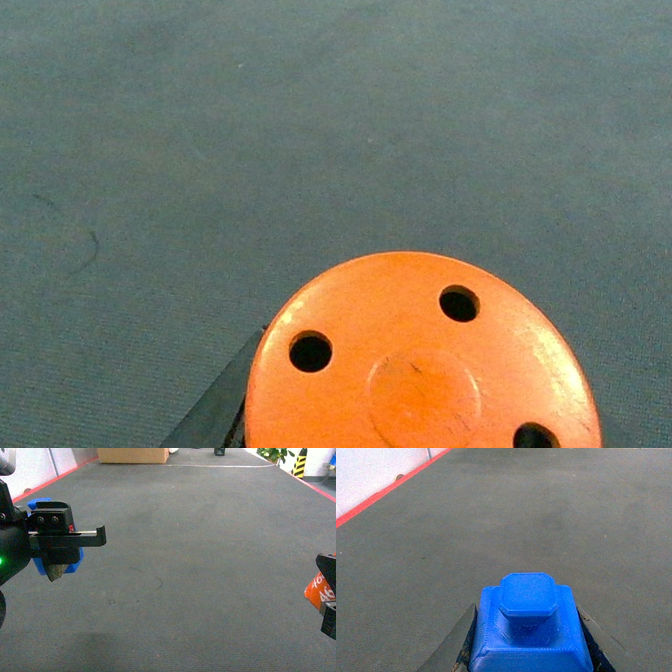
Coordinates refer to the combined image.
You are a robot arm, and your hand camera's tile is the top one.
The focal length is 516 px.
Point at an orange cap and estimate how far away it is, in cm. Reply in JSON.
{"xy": [423, 398], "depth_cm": 6.6}
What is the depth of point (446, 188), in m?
0.38
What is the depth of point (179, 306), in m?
0.30
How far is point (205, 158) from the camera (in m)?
0.41
